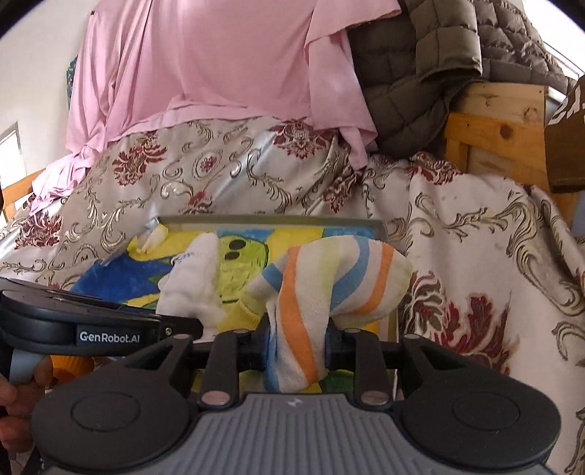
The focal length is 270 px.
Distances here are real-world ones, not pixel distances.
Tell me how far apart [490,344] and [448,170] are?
24.9cm

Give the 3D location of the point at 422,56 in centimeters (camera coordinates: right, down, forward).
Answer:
(22.4, -34.8, 34.6)

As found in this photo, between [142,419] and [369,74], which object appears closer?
[142,419]

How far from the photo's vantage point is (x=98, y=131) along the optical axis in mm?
704

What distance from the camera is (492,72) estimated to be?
1.053 feet

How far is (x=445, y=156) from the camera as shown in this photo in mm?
455

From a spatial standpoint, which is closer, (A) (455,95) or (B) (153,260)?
(B) (153,260)

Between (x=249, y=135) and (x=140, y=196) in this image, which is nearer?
(x=140, y=196)

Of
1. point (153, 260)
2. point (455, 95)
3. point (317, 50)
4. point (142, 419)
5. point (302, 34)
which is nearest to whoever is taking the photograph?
point (142, 419)

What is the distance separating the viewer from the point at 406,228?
10.40 inches

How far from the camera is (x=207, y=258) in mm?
199

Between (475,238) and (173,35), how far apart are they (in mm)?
1015

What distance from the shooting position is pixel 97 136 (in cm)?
68.4

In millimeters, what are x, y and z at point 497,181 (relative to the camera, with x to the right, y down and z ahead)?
(242, -86, 252)

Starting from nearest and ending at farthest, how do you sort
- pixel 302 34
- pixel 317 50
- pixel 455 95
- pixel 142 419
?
1. pixel 142 419
2. pixel 455 95
3. pixel 317 50
4. pixel 302 34

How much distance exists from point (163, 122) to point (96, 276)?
452mm

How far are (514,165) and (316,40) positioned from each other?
19.41 inches

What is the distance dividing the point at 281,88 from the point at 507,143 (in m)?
0.681

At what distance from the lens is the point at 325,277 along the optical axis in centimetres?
11.7

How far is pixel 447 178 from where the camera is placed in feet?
0.994

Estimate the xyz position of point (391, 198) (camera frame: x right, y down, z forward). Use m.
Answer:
(0.152, -0.088, 0.411)

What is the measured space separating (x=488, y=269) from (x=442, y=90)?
0.401 m

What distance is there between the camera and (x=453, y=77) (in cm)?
32.7
